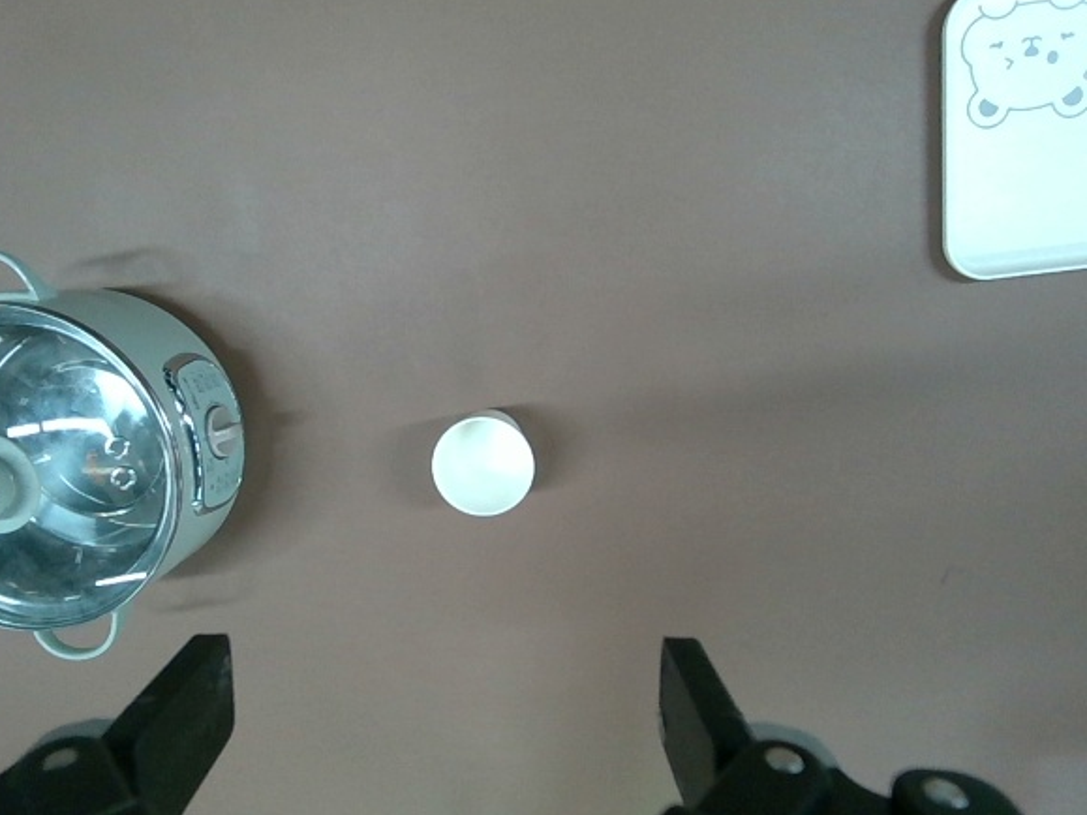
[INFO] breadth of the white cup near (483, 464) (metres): 0.08
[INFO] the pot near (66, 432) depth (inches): 23
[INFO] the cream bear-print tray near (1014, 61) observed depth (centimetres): 55
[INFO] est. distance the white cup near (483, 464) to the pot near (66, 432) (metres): 0.34
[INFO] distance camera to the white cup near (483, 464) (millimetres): 557
